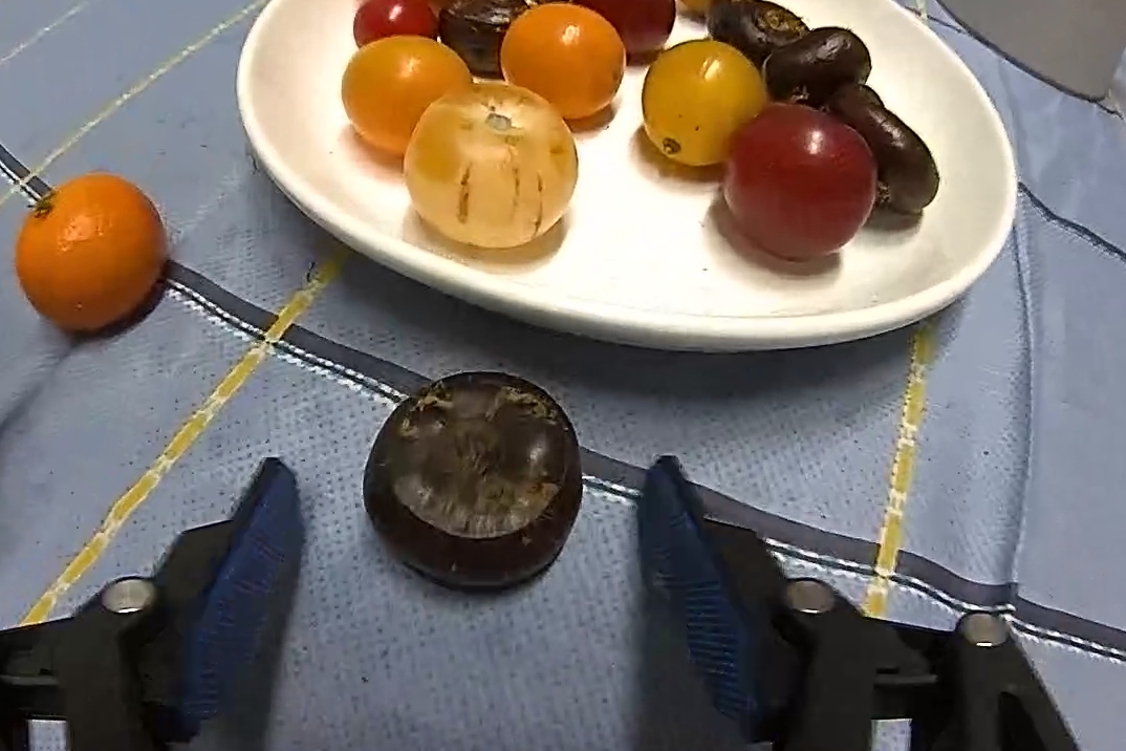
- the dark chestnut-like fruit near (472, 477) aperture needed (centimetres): 4
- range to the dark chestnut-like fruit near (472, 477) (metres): 0.11
